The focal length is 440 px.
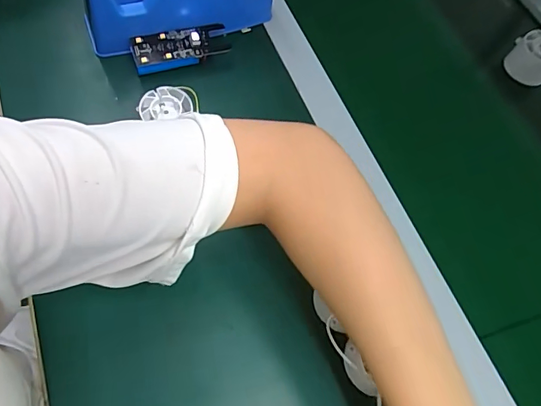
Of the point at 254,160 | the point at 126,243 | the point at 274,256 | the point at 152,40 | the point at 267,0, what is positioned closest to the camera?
the point at 126,243

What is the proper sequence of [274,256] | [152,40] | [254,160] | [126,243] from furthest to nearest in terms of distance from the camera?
[152,40] > [274,256] > [254,160] > [126,243]

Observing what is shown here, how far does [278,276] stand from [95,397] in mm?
168

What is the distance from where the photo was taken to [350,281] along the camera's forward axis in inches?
10.24

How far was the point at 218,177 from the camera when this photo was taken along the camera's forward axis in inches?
9.49

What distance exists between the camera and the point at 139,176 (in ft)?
0.709

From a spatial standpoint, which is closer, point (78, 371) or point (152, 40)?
point (78, 371)

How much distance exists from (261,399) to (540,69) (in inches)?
18.06

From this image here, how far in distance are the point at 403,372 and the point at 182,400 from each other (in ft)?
0.543

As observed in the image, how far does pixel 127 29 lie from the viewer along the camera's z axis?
1.394 ft

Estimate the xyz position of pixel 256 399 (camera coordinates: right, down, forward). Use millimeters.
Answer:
(-13, 147, 336)

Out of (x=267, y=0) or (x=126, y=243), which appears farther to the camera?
(x=267, y=0)

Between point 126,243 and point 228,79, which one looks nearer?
point 126,243

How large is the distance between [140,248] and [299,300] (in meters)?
0.168

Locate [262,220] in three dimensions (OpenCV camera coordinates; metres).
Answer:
(-0.006, 0.010, 0.264)

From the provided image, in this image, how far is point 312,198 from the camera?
0.866 ft

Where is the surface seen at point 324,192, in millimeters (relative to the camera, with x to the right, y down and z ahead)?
(31, -7, 267)

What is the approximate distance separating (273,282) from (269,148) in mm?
148

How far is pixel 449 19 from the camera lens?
1.064 meters

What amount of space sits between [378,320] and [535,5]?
0.783m

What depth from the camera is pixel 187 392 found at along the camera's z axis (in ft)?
1.067

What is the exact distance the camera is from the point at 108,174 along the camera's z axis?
207mm

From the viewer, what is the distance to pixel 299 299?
372 mm
